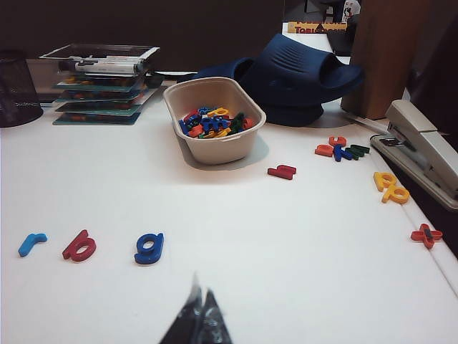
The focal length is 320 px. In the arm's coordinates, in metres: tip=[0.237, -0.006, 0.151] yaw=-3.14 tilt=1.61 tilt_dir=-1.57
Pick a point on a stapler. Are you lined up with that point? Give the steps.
Stapler: at (413, 145)
Going straight down, the gripper lands: below the image
Error right in the image ≈ 0.214 m
Error up in the image ≈ 0.291 m
Image right, in the arm's axes = (cos(yaw), sin(yaw)) = (cos(-3.14), sin(-3.14)) = (-1.000, -0.002)
Image up, in the arm's axes = (-sin(yaw), cos(yaw)) = (0.002, -1.000)
Move = error right × image right + error up × image up = 0.214 × (-1.000, -0.002) + 0.291 × (0.002, -1.000) = (-0.213, -0.291) m
Goal = tip + move = (0.237, -0.006) + (-0.213, -0.291) = (0.024, -0.297) m
Length of the move = √((-0.213)² + (-0.291)²) = 0.361 m
Lined up (within 0.02 m)? 0.361 ≥ 0.02, so no
